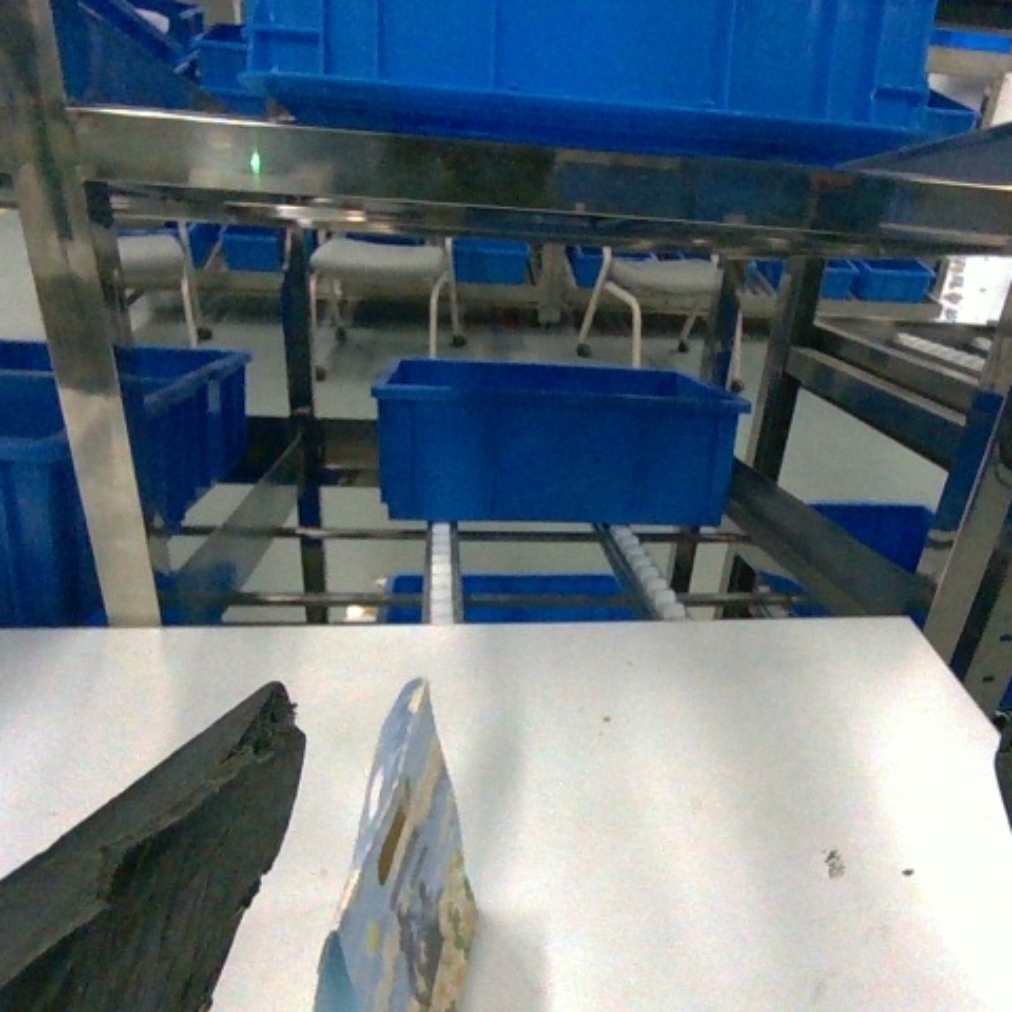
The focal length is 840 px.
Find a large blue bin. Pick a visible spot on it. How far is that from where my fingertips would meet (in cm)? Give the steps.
Where the fingertips would meet: at (653, 713), depth ≈ 10.1 cm
Large blue bin: at (485, 441), depth ≈ 103.6 cm
Forward = object depth − fingertip depth = 103.6 − 10.1 = 93.5 cm
Right of the fingertips ≈ -12.2 cm
Down from the fingertips ≈ -12.3 cm
Distance = √(forward² + right² + down²) = √(93.5² + (-12.2)² + (-12.3)²) = 95.1 cm
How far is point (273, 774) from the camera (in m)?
0.095
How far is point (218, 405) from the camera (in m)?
1.108
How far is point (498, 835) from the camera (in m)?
0.473
